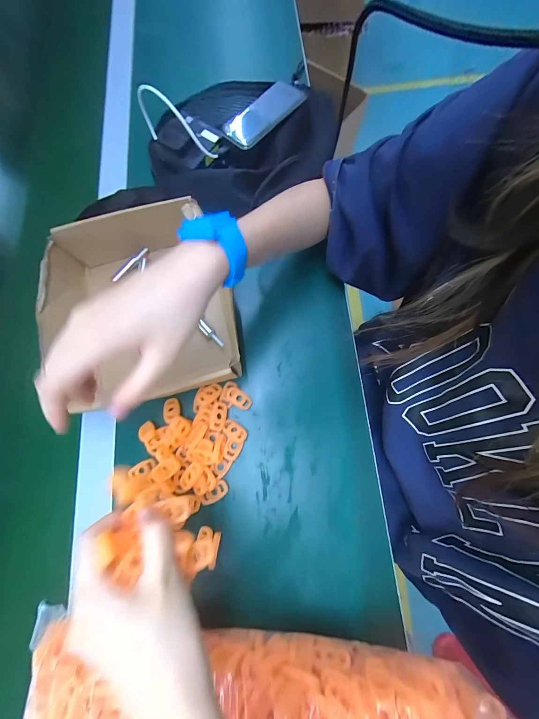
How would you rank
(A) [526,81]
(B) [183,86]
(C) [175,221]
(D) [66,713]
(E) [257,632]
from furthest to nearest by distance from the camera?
1. (B) [183,86]
2. (C) [175,221]
3. (E) [257,632]
4. (D) [66,713]
5. (A) [526,81]

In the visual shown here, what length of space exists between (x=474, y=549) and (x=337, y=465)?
132 mm

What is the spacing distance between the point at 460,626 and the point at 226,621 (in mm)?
217

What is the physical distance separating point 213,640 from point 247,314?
31.7 centimetres

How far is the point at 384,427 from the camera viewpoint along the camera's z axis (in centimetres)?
33.8

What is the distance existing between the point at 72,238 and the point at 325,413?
363 millimetres

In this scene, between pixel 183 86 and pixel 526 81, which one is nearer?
pixel 526 81

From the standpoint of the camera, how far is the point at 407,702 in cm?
19.6

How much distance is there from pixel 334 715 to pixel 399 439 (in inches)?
8.86

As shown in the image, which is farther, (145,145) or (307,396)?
(145,145)

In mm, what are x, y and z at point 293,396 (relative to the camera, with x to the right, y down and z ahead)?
(30, 45, 340)

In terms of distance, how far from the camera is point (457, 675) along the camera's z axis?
21.2cm

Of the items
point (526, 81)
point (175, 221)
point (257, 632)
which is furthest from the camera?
point (175, 221)

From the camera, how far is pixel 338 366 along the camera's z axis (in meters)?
0.346

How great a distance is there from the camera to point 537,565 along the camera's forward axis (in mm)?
192

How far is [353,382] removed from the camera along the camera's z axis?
0.338 m

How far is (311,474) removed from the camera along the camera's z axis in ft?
1.039

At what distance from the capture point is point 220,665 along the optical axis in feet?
0.717

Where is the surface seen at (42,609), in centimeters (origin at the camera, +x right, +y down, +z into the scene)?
(-20.2, 22.2, 24.6)

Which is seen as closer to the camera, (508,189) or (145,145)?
(508,189)

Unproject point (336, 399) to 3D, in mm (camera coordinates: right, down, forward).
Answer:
(82, 49, 336)

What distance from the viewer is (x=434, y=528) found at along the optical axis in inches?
11.26

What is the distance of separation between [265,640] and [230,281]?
312 millimetres
